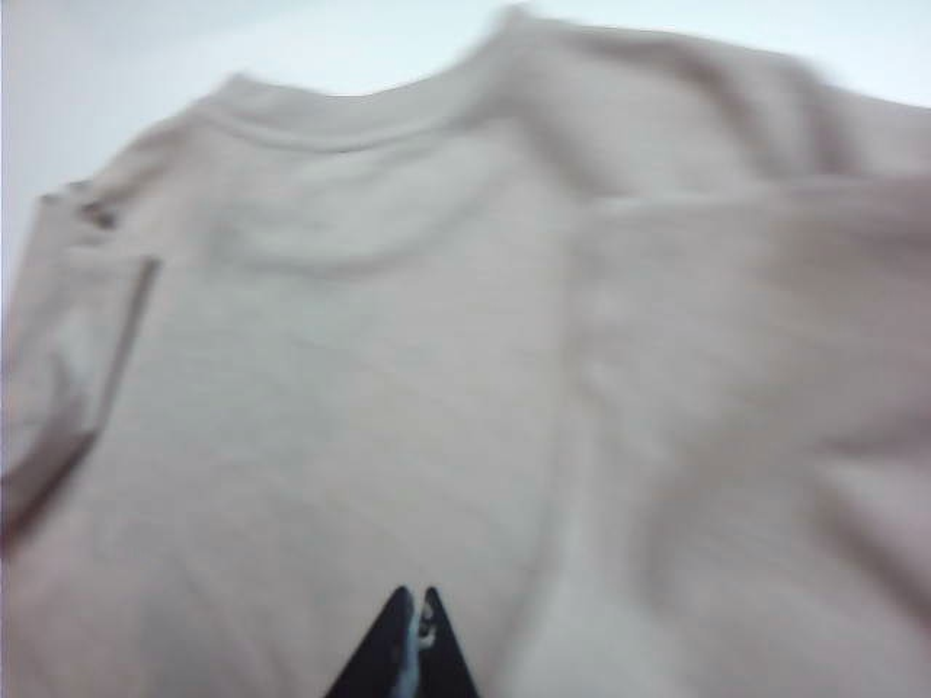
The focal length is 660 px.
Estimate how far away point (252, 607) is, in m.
0.271
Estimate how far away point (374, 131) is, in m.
0.287
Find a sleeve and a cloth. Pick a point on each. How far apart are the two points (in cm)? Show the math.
Sleeve: at (79, 294), depth ≈ 35.0 cm
Cloth: at (492, 330), depth ≈ 23.7 cm
Difference in the image plane ≈ 21.5 cm
Depth difference = 35.0 - 23.7 = 11.3 cm
Total distance = √(difference in the image plane² + depth difference²) = √(21.5² + 11.3²) = 24.3 cm
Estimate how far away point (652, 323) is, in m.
0.208
